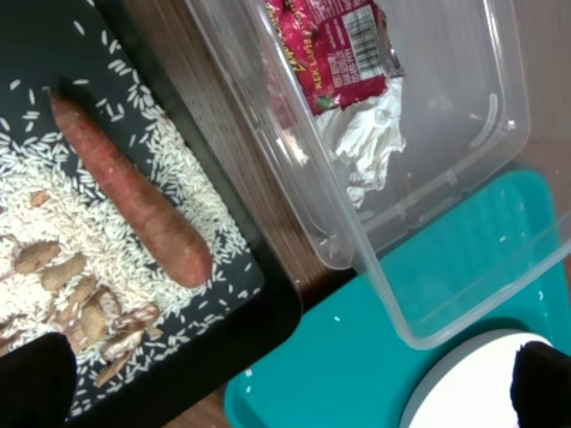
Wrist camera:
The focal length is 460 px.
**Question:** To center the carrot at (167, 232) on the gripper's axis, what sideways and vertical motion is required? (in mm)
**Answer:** The in-plane displacement from the gripper axis to the carrot at (167, 232) amounts to 68 mm left and 52 mm down.

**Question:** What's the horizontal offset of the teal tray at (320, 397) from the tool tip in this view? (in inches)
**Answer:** Should be 0.8 in right.

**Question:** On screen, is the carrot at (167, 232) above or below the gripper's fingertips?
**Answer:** In the photo, the carrot at (167, 232) is above the gripper's fingertips.

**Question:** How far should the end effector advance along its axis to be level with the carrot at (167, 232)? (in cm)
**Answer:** Approx. 14.0 cm.

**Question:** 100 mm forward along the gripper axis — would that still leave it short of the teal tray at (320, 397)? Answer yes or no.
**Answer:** Yes.

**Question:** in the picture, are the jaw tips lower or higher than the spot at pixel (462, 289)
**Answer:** In the picture, the jaw tips appear lower than the spot at pixel (462, 289).

